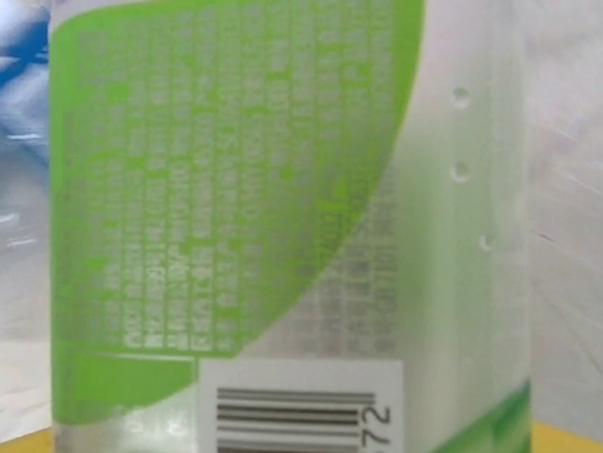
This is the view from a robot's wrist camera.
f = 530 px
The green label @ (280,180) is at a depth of 1.9 inches.
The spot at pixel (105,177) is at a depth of 2.0 inches.
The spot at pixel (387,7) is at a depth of 1.9 inches.
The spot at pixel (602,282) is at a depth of 5.9 inches.
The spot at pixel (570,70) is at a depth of 6.7 inches.
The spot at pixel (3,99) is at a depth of 5.4 inches.
